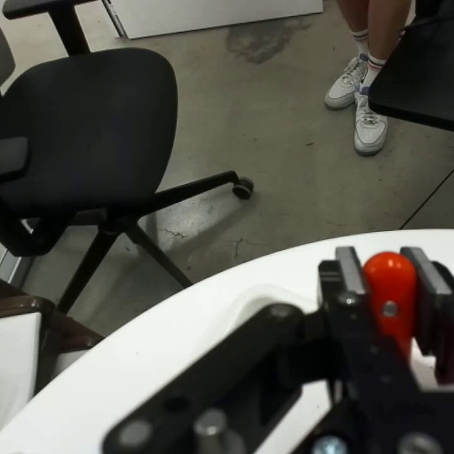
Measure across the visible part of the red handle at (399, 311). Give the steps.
Actual size ≈ 3.4 cm
Edge pixels: (385, 252), (409, 354)
Size in pixels = √((409 − 385)² + (354 − 252)²) = 105 px
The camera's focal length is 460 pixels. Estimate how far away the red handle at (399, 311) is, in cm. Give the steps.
Distance from the camera = focal length × actual size ÷ size in pixels = 460 × 3.4 ÷ 105 = 14.9 cm
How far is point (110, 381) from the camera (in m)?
0.423
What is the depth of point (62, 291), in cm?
146.4
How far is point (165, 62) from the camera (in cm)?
116.0
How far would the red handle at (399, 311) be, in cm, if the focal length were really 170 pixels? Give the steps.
Distance from the camera = focal length × actual size ÷ size in pixels = 170 × 3.4 ÷ 105 = 5.5 cm
